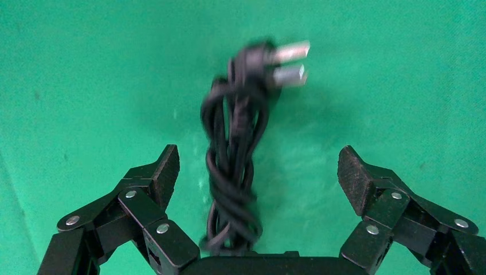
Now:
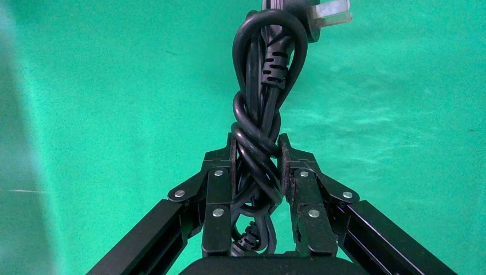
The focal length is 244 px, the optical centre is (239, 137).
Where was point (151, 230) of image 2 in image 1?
on the gripper
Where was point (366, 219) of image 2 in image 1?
on the gripper
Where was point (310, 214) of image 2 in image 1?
on the gripper
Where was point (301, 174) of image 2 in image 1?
on the gripper
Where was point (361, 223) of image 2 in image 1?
on the gripper
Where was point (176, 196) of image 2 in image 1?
on the gripper
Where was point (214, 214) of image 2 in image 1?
on the gripper
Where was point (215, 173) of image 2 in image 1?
on the gripper
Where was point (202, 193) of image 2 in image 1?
on the gripper
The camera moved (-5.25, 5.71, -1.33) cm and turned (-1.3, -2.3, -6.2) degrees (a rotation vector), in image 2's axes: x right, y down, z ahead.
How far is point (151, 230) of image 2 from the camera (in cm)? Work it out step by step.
Same point in image 1: it moves with the camera, so can't triangulate
Depth ≈ 8.9 cm
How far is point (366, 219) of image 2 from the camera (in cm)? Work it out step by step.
Same point in image 1: it moves with the camera, so can't triangulate
Depth ≈ 9.5 cm
